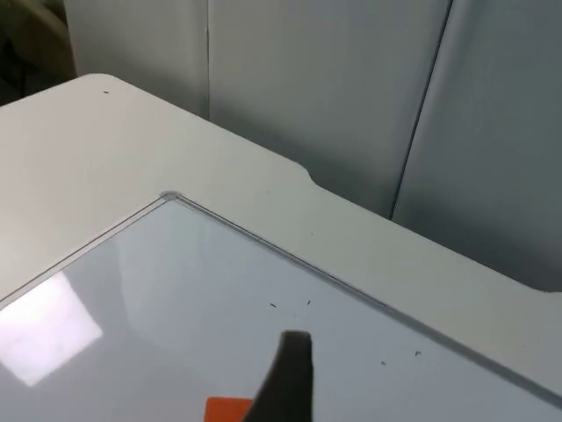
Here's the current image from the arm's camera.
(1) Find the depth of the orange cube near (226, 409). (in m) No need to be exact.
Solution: 0.40 m
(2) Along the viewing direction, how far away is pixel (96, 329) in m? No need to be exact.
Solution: 0.57 m
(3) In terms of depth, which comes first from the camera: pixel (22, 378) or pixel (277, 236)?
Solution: Pixel (22, 378)
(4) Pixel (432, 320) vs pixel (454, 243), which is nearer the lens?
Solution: Pixel (432, 320)
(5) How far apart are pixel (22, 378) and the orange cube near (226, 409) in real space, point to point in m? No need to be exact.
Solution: 0.24 m
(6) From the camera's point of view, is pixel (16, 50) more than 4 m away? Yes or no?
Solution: No
